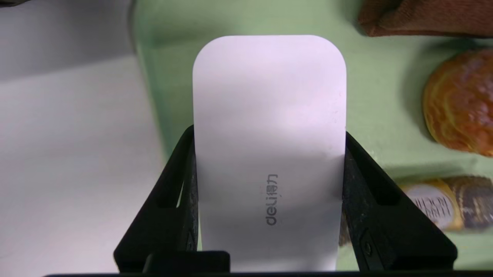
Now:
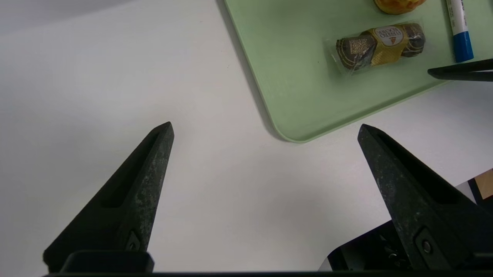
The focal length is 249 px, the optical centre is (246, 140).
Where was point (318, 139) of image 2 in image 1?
out of view
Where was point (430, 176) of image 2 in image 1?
on the gripper
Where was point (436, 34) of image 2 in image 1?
out of view
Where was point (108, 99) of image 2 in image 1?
out of view
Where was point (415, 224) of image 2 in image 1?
on the gripper
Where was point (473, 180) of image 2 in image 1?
out of view
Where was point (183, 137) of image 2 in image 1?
out of view
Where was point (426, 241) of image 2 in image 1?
on the gripper
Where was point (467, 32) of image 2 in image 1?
out of view
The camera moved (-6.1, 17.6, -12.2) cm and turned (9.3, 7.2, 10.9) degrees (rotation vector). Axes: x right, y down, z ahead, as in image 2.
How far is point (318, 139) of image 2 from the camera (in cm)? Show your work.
In image 1: out of view, so can't triangulate
Depth ≈ 31.0 cm
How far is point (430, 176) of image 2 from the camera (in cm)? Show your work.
In image 1: it moves with the camera, so can't triangulate
Depth ≈ 8.8 cm
